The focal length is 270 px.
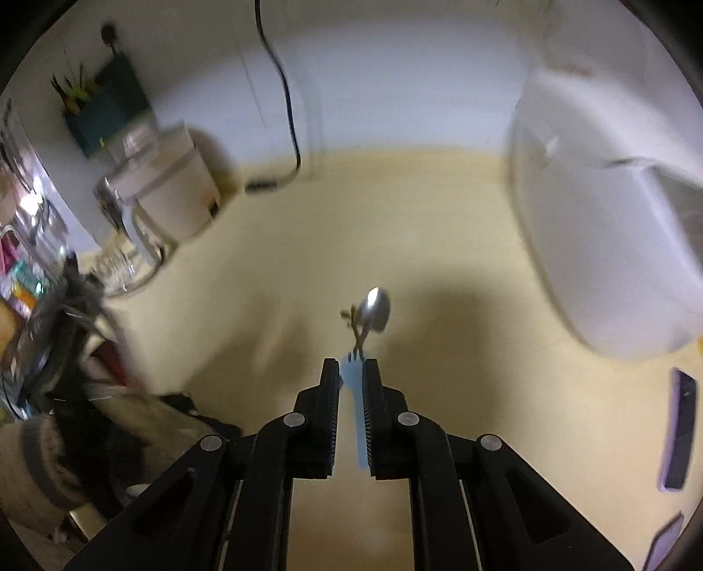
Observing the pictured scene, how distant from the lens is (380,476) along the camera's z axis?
6.5 centimetres

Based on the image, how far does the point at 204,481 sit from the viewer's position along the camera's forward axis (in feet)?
0.155

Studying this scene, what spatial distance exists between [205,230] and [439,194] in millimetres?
389

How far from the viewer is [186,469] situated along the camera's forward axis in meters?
0.050

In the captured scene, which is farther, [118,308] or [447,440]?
[118,308]

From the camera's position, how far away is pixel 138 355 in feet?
0.962

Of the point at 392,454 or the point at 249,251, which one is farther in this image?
the point at 249,251

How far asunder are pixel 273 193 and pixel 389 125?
0.239 m

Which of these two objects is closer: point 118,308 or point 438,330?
point 438,330

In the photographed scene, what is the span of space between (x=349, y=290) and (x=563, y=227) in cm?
22.8

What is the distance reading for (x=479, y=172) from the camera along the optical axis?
0.356 metres

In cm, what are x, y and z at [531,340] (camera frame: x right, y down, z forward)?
(17.5, 4.3, 21.4)

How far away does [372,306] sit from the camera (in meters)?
0.273

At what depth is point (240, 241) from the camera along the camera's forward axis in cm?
39.2

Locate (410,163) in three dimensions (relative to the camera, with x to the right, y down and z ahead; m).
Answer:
(0.096, -0.206, 0.379)

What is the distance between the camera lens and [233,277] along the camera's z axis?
1.131ft

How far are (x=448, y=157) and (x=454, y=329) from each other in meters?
0.274
